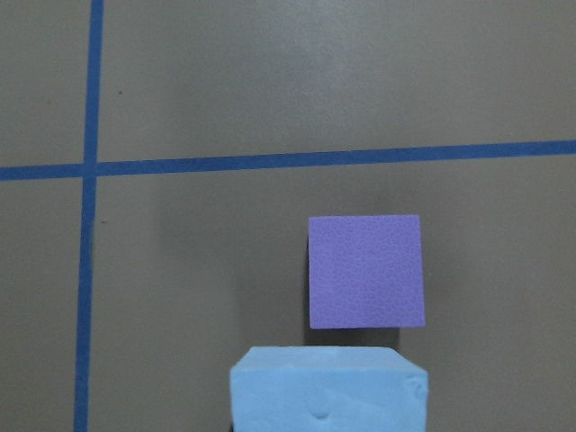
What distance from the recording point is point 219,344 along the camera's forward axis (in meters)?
0.280

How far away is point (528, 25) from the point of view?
0.990ft

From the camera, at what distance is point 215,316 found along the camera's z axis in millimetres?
282

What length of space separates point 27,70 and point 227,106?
0.153 metres

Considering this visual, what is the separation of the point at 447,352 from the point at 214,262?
0.167 meters

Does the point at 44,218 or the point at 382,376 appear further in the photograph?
the point at 44,218

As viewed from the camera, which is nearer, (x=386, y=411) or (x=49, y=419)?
(x=386, y=411)

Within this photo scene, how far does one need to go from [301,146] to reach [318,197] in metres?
0.039

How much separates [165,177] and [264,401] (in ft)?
0.659

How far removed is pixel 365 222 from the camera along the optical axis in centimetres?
22.7

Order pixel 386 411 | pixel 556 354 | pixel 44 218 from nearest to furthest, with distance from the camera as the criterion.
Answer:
pixel 386 411
pixel 556 354
pixel 44 218

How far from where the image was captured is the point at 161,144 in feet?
0.980

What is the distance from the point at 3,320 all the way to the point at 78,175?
11.3 centimetres

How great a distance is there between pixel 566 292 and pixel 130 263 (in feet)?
0.971

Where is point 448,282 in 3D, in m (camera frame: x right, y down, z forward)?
(0.108, 0.046, 0.280)

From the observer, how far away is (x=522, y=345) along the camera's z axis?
273 mm

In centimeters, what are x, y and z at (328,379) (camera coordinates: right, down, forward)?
(1.3, 5.3, 13.2)

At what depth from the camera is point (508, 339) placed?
0.274m

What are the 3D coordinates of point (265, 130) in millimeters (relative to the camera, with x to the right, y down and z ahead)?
(-17, -61, 298)

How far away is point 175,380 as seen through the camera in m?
0.277

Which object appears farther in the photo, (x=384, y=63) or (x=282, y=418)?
(x=384, y=63)

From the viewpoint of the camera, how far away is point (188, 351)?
11.01 inches

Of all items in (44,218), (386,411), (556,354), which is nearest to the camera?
(386,411)
